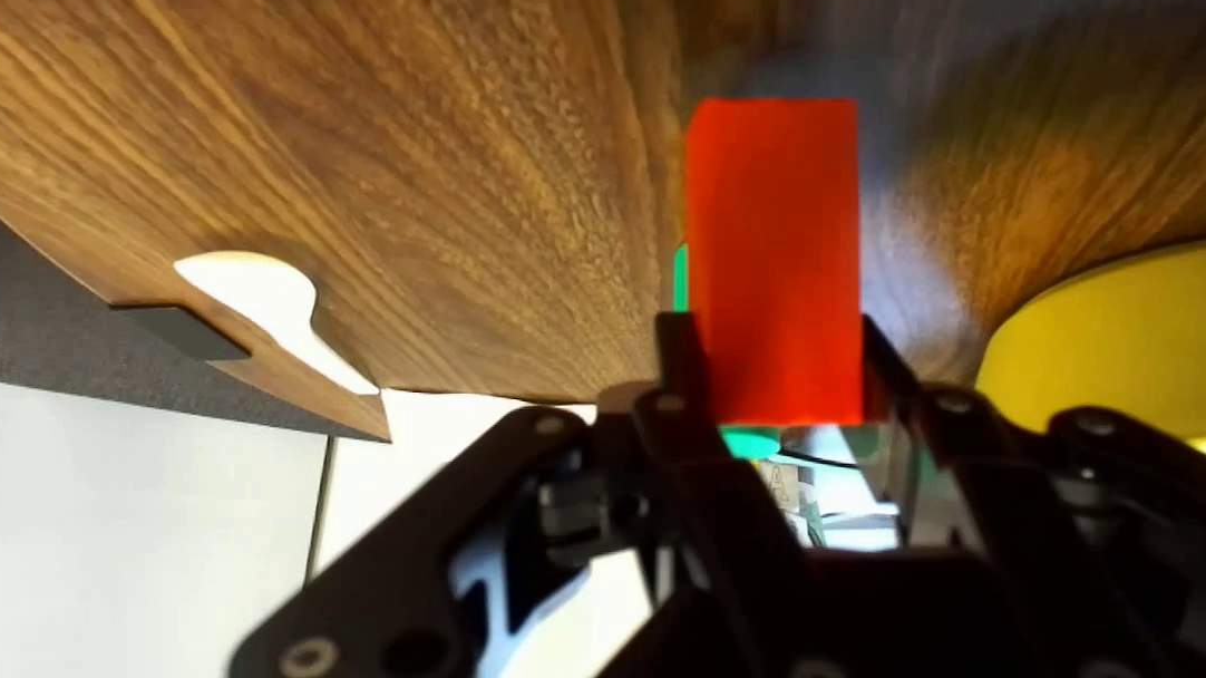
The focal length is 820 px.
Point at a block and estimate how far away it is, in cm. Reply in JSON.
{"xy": [776, 243], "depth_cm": 15.2}
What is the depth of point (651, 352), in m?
0.33
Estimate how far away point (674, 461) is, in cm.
10.7
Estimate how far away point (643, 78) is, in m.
0.18
